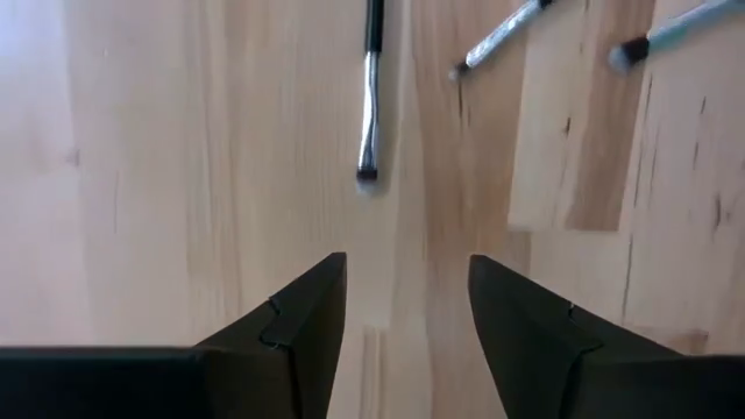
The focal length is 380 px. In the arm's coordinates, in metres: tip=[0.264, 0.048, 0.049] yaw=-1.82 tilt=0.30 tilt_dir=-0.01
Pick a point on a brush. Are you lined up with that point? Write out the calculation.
Brush: at (630, 52)
Spot straight below the gripper: (408, 254)
Offset right in the picture ≈ 0.080 m
Offset up in the picture ≈ 0.075 m
Picture right, in the arm's axes = (cos(yaw), sin(yaw)) = (cos(-1.82), sin(-1.82)) = (-0.247, -0.969)
Picture up, in the arm's axes = (-sin(yaw), cos(yaw)) = (0.969, -0.247)
Move = offset right × picture right + offset up × picture up = 0.080 × (-0.247, -0.969) + 0.075 × (0.969, -0.247) = (0.053, -0.096) m
New position = tip + move = (0.264, 0.048) + (0.053, -0.096) = (0.317, -0.048) m
Length of the move = √(0.053² + (-0.096)²) = 0.110 m
Lined up (within 0.02 m)? 0.110 ≥ 0.02, so no
